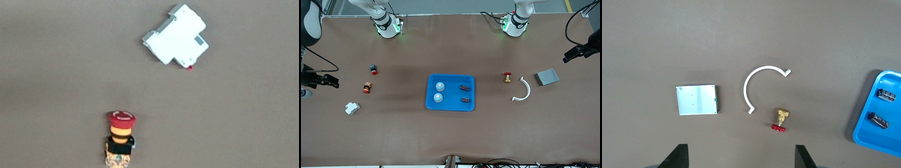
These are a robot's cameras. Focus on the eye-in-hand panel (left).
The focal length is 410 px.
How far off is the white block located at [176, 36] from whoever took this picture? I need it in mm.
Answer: Approx. 545 mm
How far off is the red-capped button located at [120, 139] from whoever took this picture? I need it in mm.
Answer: Approx. 564 mm
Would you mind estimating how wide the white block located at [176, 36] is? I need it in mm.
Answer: Approx. 79 mm
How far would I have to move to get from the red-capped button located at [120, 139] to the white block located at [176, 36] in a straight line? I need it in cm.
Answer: Approx. 16.2 cm
